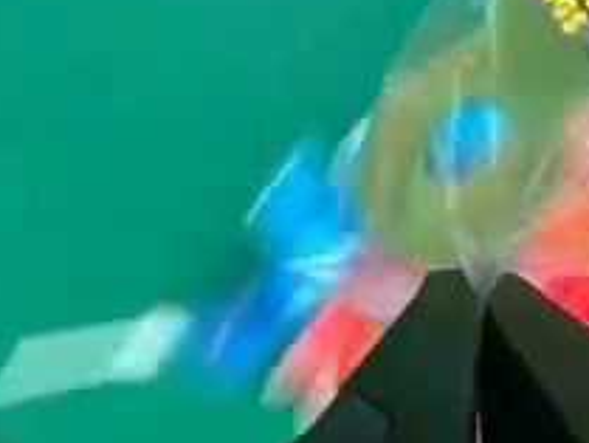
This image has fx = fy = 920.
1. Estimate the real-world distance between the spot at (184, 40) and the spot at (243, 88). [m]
0.016 meters
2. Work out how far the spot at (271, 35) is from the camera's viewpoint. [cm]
18.8 centimeters
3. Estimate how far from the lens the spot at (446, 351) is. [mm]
82 millimeters
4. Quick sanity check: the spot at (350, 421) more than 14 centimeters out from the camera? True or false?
false
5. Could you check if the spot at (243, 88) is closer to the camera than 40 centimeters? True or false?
true
